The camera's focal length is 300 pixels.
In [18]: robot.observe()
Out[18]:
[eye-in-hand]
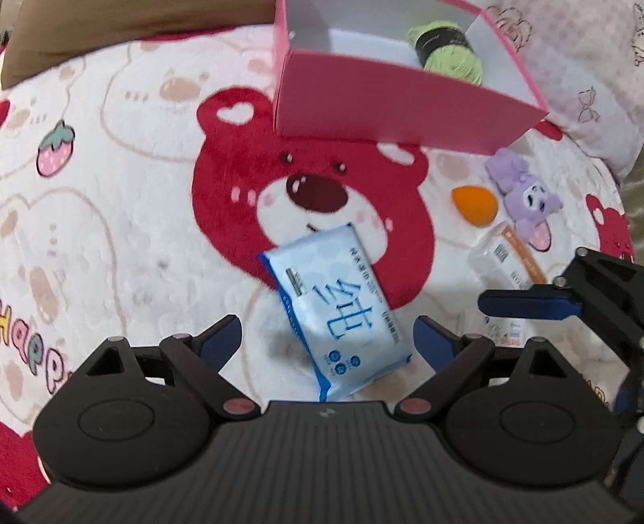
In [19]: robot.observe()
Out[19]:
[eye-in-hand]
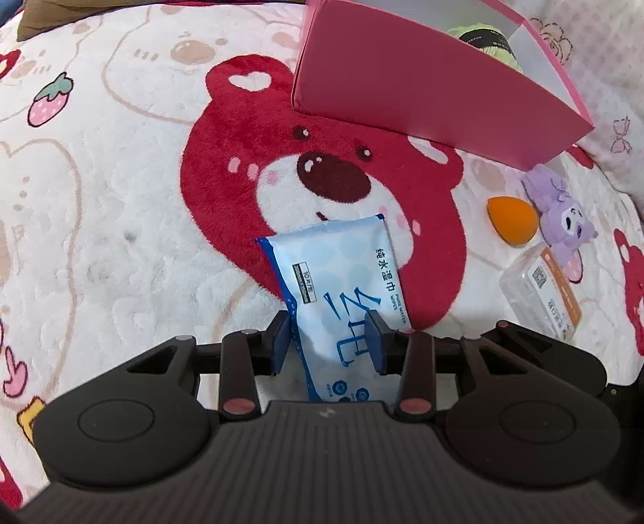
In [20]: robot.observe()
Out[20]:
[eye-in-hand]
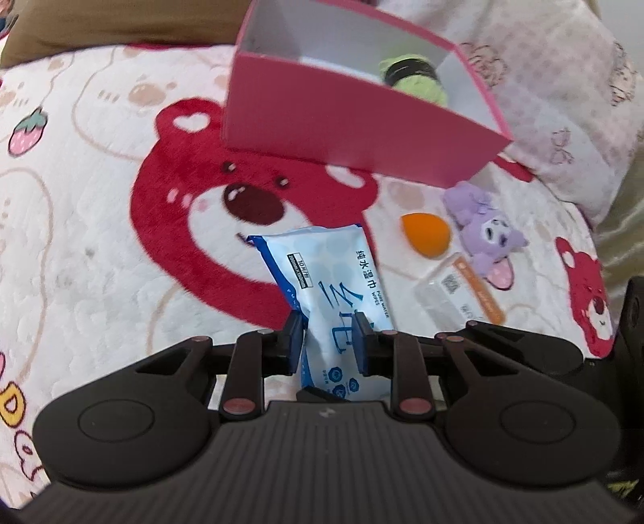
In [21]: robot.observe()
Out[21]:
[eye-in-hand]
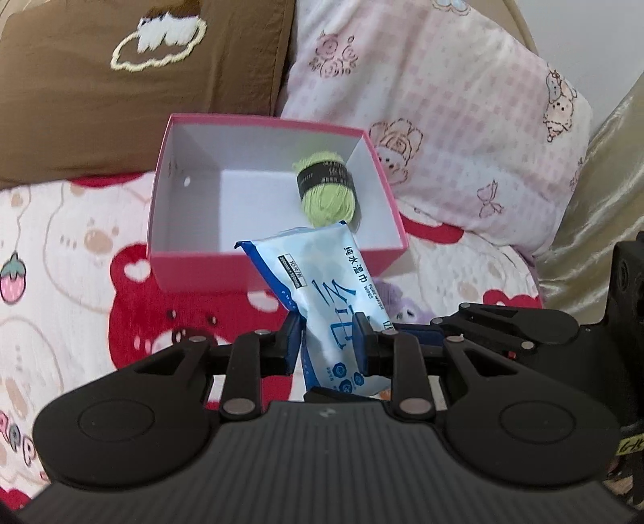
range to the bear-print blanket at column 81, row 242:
12.4 inches.
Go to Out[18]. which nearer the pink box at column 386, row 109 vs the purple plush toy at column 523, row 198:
The pink box.
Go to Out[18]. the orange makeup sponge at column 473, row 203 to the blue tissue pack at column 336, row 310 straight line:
7.1 inches.
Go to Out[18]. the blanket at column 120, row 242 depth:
8.3 inches.
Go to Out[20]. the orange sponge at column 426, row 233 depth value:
10.7 inches.
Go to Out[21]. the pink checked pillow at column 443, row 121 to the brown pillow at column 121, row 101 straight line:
19.4 inches.
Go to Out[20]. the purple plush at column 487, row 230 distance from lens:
11.6 inches.
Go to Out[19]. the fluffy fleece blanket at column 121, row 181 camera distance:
6.8 inches.
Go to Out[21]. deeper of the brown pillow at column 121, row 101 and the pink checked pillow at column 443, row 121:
The pink checked pillow.
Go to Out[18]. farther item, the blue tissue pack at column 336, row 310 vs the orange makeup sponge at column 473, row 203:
The orange makeup sponge.
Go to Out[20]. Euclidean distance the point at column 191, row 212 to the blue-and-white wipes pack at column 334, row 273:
5.4 inches.
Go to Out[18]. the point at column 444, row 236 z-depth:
11.0 inches.
